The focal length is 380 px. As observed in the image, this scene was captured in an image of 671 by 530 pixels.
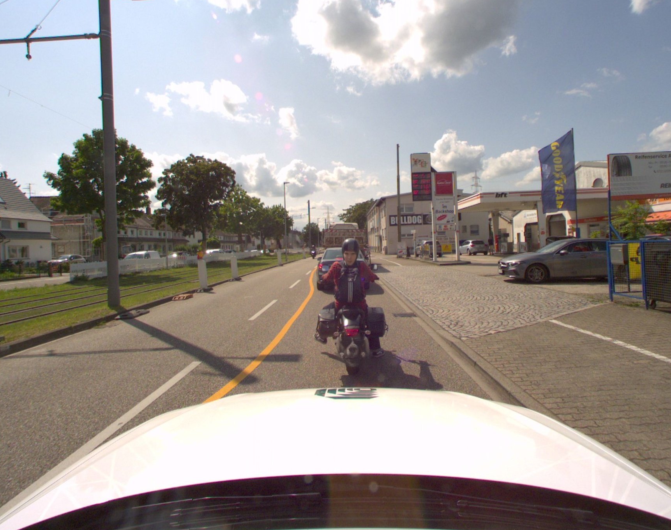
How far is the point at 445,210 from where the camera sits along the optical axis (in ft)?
83.1

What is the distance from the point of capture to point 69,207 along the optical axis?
2544 cm

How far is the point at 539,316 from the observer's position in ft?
23.6

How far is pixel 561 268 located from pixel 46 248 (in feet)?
165

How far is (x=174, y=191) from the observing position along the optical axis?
4097 cm

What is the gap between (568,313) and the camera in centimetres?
717

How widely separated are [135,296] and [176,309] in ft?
14.9

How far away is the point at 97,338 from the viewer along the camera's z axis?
7.25 m

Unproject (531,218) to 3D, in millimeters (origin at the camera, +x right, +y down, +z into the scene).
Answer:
(23334, -5504, 44494)

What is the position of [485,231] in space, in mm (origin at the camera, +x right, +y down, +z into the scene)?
(23541, -5320, 58911)

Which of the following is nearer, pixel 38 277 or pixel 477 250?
pixel 38 277

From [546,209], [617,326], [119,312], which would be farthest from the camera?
[546,209]

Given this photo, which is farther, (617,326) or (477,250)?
(477,250)

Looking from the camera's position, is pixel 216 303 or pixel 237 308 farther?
pixel 216 303

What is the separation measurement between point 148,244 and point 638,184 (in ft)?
226

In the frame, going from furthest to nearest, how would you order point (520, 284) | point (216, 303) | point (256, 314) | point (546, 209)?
1. point (546, 209)
2. point (520, 284)
3. point (216, 303)
4. point (256, 314)

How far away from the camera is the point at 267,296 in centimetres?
1193

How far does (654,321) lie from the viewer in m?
6.05

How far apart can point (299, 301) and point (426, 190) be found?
17.5 metres

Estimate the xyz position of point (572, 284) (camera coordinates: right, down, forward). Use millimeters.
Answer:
(7266, 561, 11537)

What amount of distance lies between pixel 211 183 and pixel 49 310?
97.9ft

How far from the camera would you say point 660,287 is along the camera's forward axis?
6.97 meters

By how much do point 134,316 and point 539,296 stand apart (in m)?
10.00
